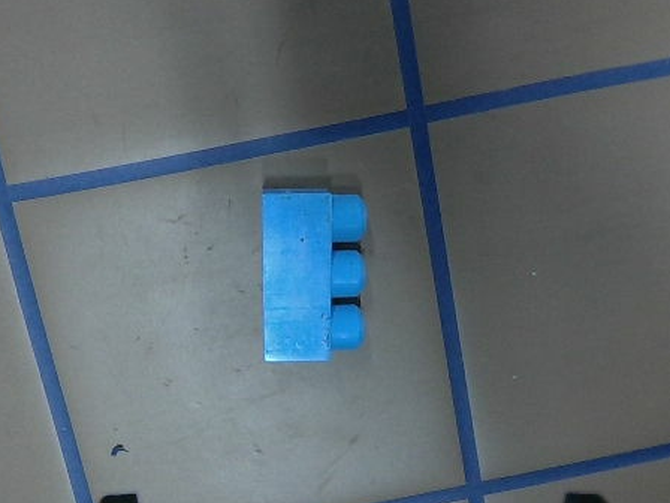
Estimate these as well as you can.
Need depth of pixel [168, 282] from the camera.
395 mm
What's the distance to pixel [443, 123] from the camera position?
396 mm
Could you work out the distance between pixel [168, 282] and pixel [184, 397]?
71 mm
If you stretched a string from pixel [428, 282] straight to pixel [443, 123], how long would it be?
92 mm
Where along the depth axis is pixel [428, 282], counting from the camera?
411 mm
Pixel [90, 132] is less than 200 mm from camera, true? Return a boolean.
false
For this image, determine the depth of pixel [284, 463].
423 mm
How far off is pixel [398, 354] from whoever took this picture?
417 mm
